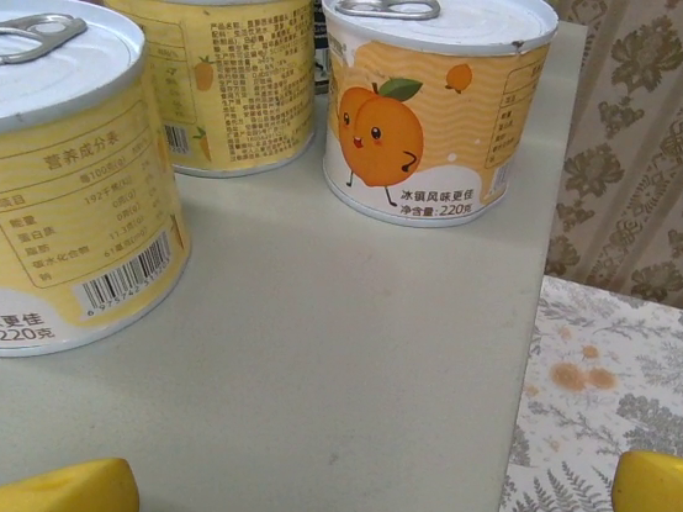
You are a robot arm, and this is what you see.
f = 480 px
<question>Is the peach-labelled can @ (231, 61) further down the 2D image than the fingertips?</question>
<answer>No</answer>
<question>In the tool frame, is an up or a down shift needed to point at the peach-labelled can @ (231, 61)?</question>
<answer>Up</answer>
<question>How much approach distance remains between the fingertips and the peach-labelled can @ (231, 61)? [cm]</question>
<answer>~10.5cm</answer>
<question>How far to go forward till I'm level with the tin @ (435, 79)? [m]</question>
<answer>~0.077m</answer>
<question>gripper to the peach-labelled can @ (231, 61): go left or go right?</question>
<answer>Left</answer>
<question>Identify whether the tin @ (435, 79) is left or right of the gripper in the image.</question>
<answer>Right</answer>
